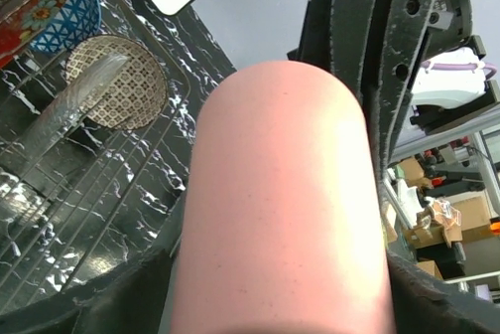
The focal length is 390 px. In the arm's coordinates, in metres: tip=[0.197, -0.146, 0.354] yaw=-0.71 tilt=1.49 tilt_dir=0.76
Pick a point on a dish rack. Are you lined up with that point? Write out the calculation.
Dish rack: at (43, 230)
Spot straight below the gripper: left of the picture
Error right in the picture ≈ 0.031 m
Error up in the picture ≈ 0.137 m
Picture right, in the arm's axes = (cos(yaw), sin(yaw)) = (cos(-0.71), sin(-0.71)) = (0.758, -0.652)
Picture up, in the arm's axes = (-sin(yaw), cos(yaw)) = (0.652, 0.758)
Move = error right × picture right + error up × picture up = 0.031 × (0.758, -0.652) + 0.137 × (0.652, 0.758) = (0.113, 0.084) m
Goal = tip + move = (0.197, -0.146) + (0.113, 0.084) = (0.310, -0.062) m
Distance to move = √(0.113² + 0.084²) = 0.141 m
Lined up (within 0.02 m)? 0.141 ≥ 0.02, so no
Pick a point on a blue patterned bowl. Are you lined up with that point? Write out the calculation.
Blue patterned bowl: at (78, 21)
Spot straight below the gripper: left of the picture
Error right in the picture ≈ -0.042 m, after correcting for the viewing angle (in raw pixels, the point is right of the landing spot)
Error up in the picture ≈ 0.354 m
Picture right, in the arm's axes = (cos(yaw), sin(yaw)) = (cos(-0.71), sin(-0.71)) = (0.758, -0.652)
Picture up, in the arm's axes = (-sin(yaw), cos(yaw)) = (0.652, 0.758)
Move = error right × picture right + error up × picture up = -0.042 × (0.758, -0.652) + 0.354 × (0.652, 0.758) = (0.199, 0.296) m
Goal = tip + move = (0.197, -0.146) + (0.199, 0.296) = (0.396, 0.150) m
Distance to move = √(0.199² + 0.296²) = 0.357 m
Lined up (within 0.02 m)? 0.357 ≥ 0.02, so no
